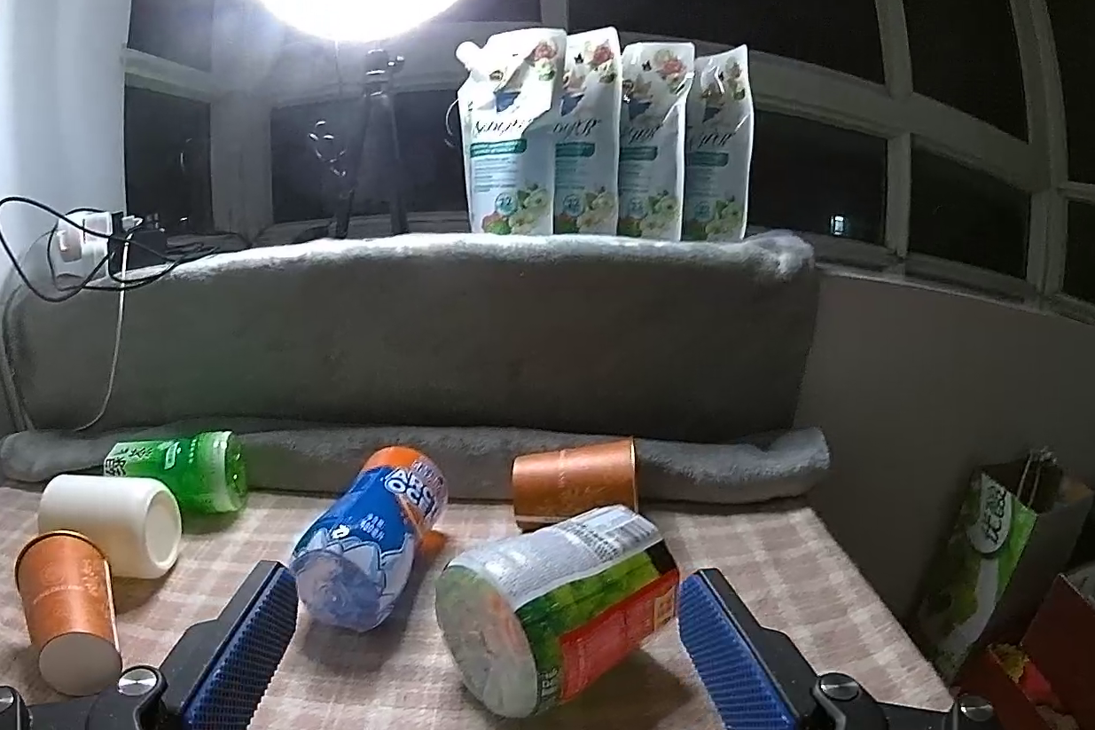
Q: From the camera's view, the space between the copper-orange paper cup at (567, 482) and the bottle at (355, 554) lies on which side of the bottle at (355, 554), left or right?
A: Right
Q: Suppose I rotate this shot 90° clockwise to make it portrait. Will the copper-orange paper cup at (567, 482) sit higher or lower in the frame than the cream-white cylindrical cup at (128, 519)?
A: Lower
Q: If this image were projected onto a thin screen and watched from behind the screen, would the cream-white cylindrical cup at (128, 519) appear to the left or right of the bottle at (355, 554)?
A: Right
